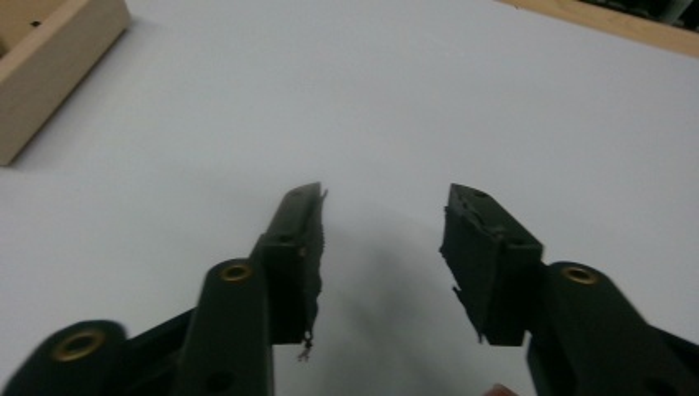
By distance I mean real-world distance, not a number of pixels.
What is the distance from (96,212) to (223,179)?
0.170 feet

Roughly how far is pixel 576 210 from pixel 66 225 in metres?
0.223

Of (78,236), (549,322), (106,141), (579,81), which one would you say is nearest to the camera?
(549,322)

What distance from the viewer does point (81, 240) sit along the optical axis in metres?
0.139

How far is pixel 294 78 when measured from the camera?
0.209 metres

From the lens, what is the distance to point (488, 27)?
264mm

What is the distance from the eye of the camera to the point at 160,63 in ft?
0.676

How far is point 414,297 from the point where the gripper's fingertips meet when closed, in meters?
0.044

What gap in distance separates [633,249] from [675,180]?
0.062 m

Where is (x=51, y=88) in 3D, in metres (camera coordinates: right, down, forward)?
(-0.140, -0.051, 0.168)

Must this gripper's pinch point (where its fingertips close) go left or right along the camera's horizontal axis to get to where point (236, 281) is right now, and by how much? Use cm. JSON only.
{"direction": "left", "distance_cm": 3.0}

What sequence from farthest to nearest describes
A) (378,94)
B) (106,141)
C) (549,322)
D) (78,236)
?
(378,94), (106,141), (78,236), (549,322)

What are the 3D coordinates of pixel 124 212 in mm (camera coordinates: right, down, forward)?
(-93, 6, 148)

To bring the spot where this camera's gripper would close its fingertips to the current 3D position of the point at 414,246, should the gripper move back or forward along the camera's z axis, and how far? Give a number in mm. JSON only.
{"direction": "forward", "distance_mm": 38}

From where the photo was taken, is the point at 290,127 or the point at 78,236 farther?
the point at 290,127

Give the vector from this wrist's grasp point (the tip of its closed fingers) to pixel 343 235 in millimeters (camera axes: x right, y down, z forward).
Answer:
(-11, 9, 39)

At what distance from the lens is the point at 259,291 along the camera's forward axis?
0.065m

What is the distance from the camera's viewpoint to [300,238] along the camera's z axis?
74 millimetres

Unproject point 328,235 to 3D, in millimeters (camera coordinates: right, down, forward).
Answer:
(-8, 16, 151)

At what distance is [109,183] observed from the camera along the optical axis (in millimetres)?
155

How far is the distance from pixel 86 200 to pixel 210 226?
54 millimetres

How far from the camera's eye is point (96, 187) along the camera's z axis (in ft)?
0.505

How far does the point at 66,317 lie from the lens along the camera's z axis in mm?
123

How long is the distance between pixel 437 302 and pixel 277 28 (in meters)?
0.199

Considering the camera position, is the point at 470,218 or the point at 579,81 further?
the point at 579,81

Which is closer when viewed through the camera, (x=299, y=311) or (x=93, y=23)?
(x=299, y=311)

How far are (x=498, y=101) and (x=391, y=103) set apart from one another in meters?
0.066
